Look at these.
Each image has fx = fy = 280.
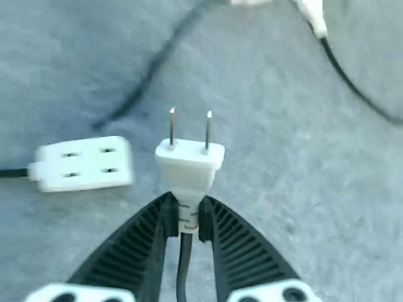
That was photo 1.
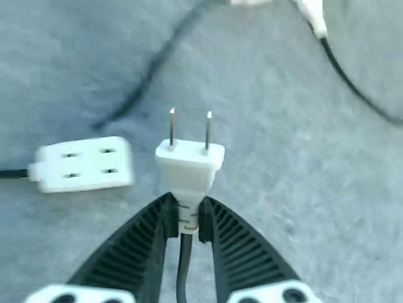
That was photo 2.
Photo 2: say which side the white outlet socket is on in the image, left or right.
Left.

